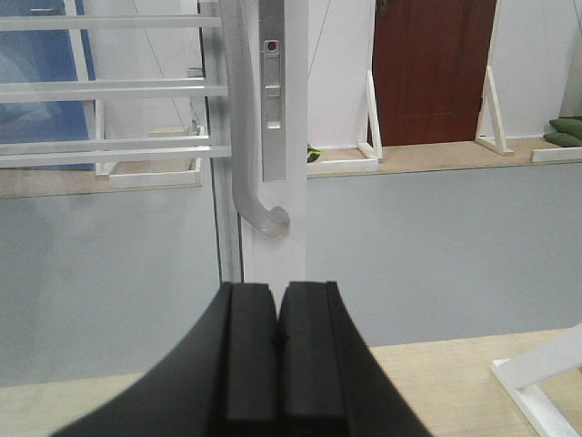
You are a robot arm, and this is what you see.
When point (476, 299) and point (403, 372) are compared by distance to the camera, the closer is point (403, 372).
Point (415, 309) has a depth from the camera of 1.58 metres.
Seen from the camera, point (538, 275) lies at a depth of 1.77 metres.
